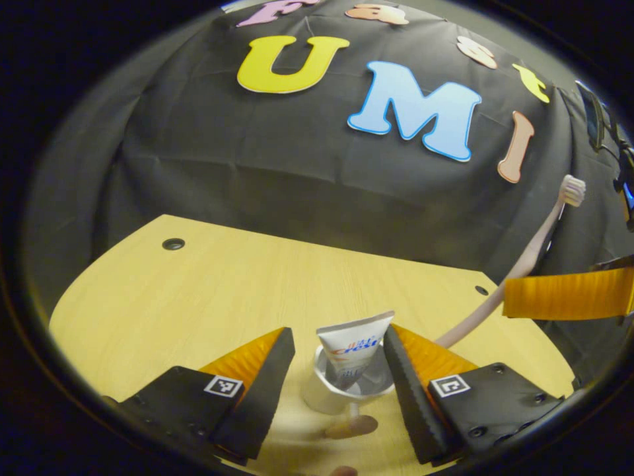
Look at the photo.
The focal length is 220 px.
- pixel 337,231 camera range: 640 mm.
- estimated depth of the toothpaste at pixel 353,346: 122 mm.
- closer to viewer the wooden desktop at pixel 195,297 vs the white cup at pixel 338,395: The white cup.
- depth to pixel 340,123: 511 mm.
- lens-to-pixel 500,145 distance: 479 mm.
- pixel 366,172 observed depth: 565 mm.
